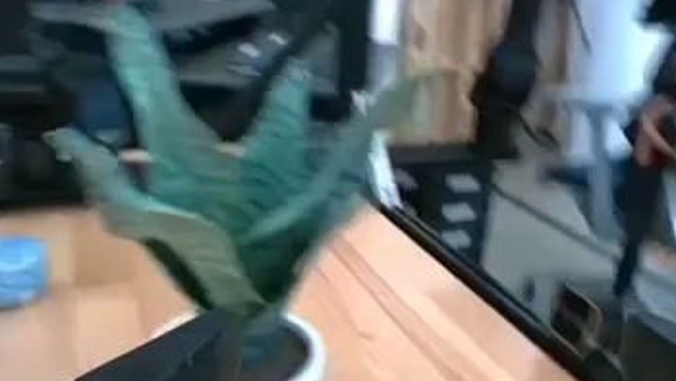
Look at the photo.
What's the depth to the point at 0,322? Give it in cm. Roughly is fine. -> 48 cm
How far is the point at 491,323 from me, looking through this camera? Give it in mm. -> 506 mm
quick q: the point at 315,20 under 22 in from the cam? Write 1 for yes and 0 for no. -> 0
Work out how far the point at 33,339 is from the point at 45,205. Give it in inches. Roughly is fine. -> 11 in
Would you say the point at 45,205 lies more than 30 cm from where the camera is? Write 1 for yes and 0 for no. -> 1
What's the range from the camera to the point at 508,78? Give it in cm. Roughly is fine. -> 88 cm
